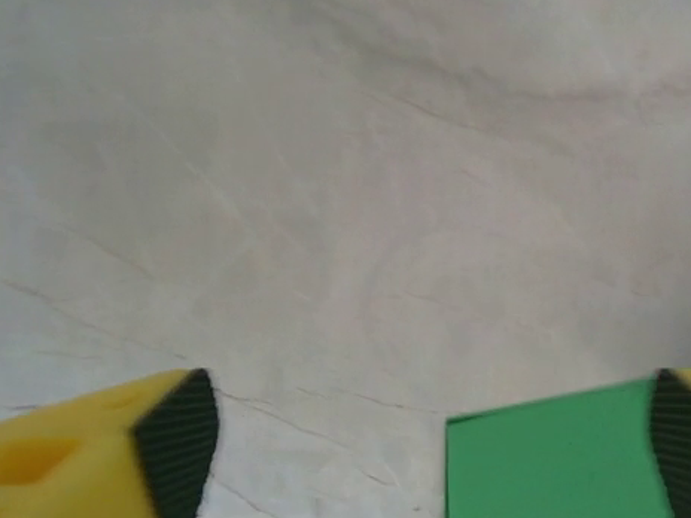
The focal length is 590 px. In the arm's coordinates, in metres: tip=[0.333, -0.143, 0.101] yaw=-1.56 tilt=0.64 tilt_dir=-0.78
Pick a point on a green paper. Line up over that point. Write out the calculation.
Green paper: at (556, 466)
Spot straight below the gripper: (292, 298)
Gap right in the picture ≈ 0.094 m
Gap up in the picture ≈ -0.072 m
Picture right, in the arm's axes = (cos(yaw), sin(yaw)) = (cos(-1.56), sin(-1.56)) = (0.011, -1.000)
Picture up, in the arm's axes = (-sin(yaw), cos(yaw)) = (1.000, 0.011)
Move = gap right * picture right + gap up * picture up = 0.094 * (0.011, -1.000) + (-0.072) * (1.000, 0.011) = (-0.071, -0.095) m
New position = tip + move = (0.333, -0.143) + (-0.071, -0.095) = (0.262, -0.238) m
Distance to move = sqrt((-0.071)^2 + (-0.095)^2) = 0.119 m
Lined up before moving (within 0.02 m)? 0.119 >= 0.02, so no
